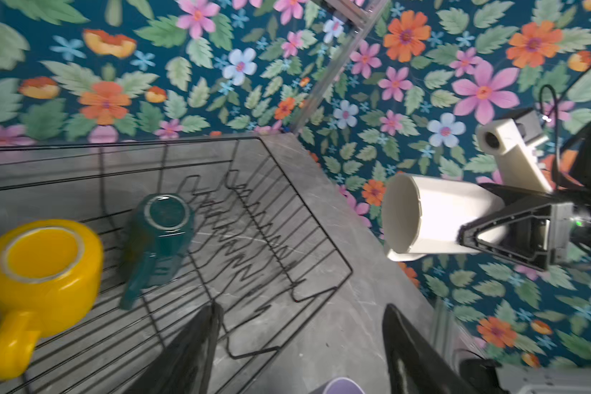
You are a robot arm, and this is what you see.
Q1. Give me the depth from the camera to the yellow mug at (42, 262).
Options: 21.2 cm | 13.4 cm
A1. 21.2 cm

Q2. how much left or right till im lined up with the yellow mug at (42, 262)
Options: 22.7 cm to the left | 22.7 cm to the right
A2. 22.7 cm to the left

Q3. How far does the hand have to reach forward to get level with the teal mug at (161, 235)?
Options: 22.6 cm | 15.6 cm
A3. 15.6 cm

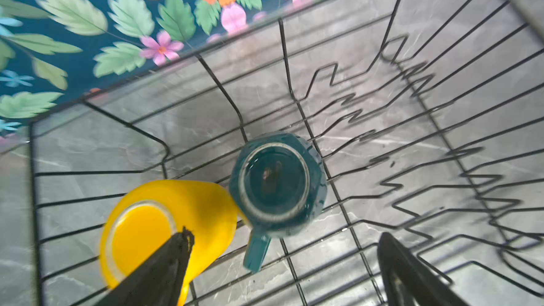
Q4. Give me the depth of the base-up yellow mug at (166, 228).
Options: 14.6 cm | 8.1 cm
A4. 14.6 cm

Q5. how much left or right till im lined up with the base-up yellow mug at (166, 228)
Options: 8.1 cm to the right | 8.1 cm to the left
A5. 8.1 cm to the left

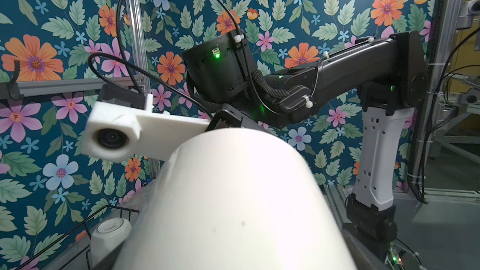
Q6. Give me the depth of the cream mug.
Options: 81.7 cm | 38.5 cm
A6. 38.5 cm

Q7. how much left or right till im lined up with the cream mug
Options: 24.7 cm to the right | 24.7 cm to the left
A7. 24.7 cm to the left

